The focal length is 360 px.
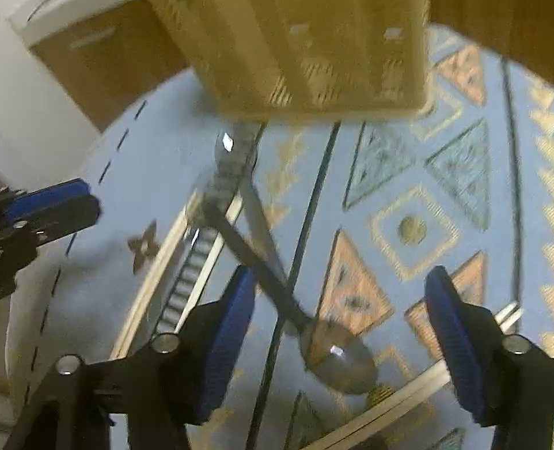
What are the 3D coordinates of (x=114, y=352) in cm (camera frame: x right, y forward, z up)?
(-12.5, 23.5, -9.6)

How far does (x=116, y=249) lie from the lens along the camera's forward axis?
0.281 metres

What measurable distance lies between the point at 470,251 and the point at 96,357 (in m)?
0.276

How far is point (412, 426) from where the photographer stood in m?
0.153

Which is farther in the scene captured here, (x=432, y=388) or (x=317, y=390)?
(x=317, y=390)

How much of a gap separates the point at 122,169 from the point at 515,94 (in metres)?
0.357

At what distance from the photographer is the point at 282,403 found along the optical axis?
183mm

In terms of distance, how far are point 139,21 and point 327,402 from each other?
22.41 inches

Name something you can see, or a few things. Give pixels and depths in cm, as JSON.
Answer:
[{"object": "spoon", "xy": [338, 356], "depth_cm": 18.4}, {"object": "basket", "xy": [303, 16], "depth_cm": 18.2}]

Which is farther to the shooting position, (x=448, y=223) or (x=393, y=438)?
(x=448, y=223)

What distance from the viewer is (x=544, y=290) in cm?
15.3

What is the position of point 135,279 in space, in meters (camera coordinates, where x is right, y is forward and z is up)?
(-0.111, 0.258, -0.043)

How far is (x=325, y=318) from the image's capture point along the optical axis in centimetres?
19.6

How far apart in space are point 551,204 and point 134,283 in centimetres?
29.7

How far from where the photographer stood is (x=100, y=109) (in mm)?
723

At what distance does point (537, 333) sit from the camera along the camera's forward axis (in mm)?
146

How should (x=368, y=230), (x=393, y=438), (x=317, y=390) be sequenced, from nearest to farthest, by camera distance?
(x=393, y=438) < (x=317, y=390) < (x=368, y=230)

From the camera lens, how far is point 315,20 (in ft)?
0.599
